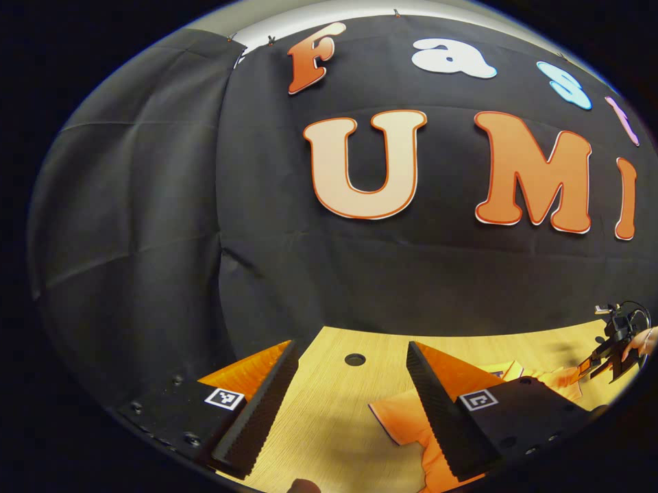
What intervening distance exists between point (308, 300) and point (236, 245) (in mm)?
277

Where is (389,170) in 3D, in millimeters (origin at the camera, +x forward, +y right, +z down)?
(460, 135, -200)

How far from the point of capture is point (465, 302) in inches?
18.42

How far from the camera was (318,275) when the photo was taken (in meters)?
0.606

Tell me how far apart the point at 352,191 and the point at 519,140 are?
43.3 centimetres

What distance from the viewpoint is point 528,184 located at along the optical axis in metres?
0.305

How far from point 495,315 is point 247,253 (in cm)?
71.8

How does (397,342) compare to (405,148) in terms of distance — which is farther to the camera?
(397,342)

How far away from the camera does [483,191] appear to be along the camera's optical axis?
37.1 centimetres

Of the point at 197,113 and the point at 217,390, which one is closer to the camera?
the point at 217,390

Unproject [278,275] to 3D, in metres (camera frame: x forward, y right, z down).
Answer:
(0.593, -0.141, 0.091)

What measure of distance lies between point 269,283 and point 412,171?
495 mm

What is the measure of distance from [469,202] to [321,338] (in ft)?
1.879

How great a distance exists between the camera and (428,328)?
535mm

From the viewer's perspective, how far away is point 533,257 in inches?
13.55

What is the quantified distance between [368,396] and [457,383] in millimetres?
406

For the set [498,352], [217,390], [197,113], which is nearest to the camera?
[217,390]

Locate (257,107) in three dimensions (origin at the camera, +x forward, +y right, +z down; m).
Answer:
(0.538, -0.243, -0.502)

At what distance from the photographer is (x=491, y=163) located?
1.125 ft

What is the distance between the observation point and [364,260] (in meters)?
0.547

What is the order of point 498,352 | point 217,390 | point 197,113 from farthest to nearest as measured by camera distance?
point 197,113, point 498,352, point 217,390

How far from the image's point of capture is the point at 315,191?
0.544 m
